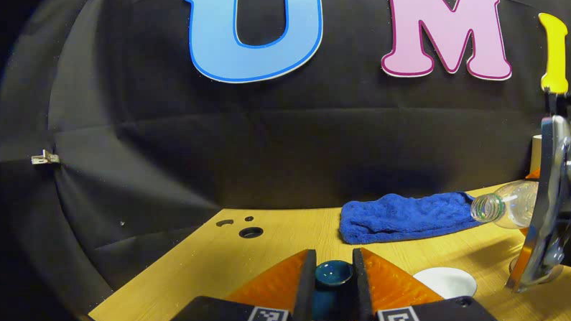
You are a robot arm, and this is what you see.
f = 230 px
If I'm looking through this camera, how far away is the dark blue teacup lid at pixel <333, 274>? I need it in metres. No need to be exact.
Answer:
around 0.12 m
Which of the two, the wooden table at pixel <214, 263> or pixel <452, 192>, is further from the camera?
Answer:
pixel <452, 192>
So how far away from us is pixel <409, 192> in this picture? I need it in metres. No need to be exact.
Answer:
around 0.49 m
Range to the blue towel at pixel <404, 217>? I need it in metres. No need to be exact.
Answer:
around 0.41 m
